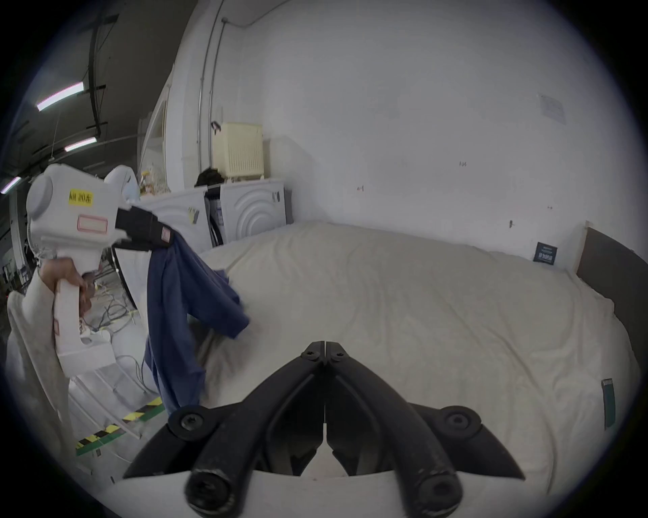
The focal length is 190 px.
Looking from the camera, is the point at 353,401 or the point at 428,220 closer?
the point at 353,401

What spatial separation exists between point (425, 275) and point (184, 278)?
2.145 ft

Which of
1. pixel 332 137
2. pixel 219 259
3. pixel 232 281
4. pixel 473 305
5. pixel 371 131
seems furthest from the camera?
pixel 332 137

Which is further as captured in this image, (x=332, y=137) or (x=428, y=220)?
(x=332, y=137)

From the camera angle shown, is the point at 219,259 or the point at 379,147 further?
the point at 379,147

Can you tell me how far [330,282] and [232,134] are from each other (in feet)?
4.472

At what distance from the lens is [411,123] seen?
0.873 metres

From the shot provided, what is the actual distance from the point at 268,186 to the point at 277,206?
0.572 feet

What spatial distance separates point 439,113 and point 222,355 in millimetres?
1407

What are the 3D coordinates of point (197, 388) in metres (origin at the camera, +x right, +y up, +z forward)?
(-0.191, -0.196, 0.204)

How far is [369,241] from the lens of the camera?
0.925 m

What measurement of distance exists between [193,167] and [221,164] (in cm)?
57.4

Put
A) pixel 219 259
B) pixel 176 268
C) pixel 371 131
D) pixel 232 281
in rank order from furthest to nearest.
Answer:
pixel 371 131
pixel 219 259
pixel 232 281
pixel 176 268

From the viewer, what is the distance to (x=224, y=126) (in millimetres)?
1083

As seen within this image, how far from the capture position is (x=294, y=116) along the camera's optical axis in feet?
4.192

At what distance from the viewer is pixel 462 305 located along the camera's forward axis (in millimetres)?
417

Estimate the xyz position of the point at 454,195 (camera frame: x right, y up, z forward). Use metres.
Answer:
(0.742, 0.364, 0.886)

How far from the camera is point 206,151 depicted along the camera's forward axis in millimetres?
1511

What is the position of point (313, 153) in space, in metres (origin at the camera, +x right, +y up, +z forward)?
(-0.077, 0.800, 1.316)

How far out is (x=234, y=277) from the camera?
615 mm

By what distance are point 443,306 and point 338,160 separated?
1161mm

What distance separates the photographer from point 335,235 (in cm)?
102.4

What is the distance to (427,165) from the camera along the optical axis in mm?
918
